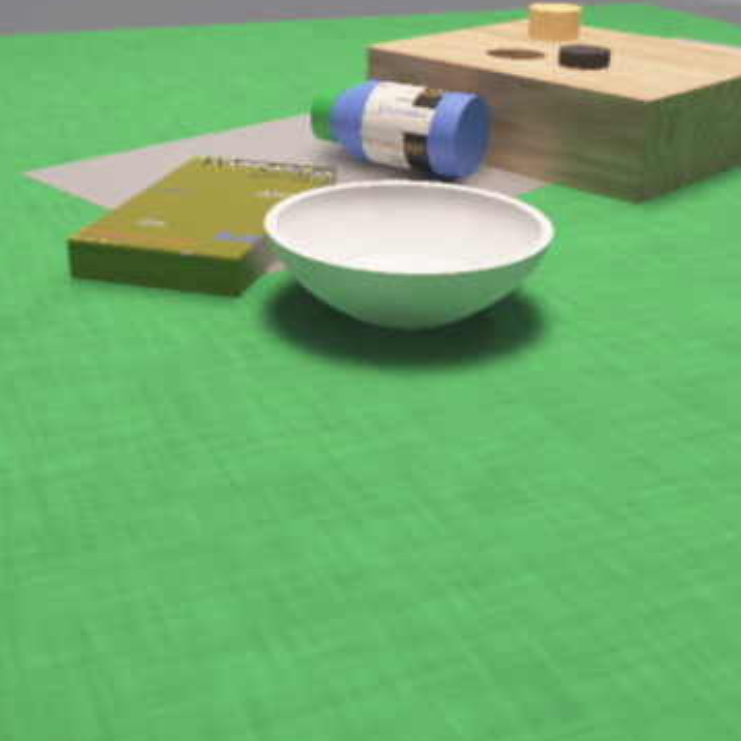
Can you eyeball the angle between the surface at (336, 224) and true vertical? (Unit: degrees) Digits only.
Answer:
37
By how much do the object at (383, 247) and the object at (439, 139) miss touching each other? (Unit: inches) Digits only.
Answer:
4
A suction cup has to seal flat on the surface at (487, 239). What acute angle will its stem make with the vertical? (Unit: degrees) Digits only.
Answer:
50
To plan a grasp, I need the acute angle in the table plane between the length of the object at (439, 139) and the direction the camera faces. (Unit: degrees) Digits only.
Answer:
60
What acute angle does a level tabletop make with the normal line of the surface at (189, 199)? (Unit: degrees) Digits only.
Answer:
90
